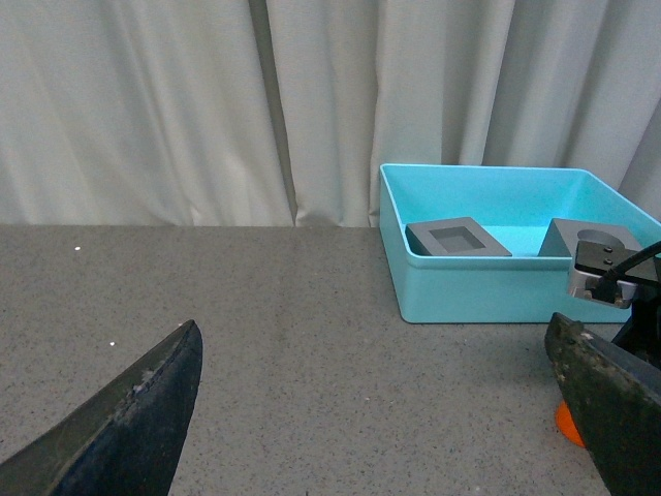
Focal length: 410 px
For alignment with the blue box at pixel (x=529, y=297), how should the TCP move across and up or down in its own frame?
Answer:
right by 21.3 centimeters / down by 20.4 centimeters
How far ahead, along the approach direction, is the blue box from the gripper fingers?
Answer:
29.4 centimeters
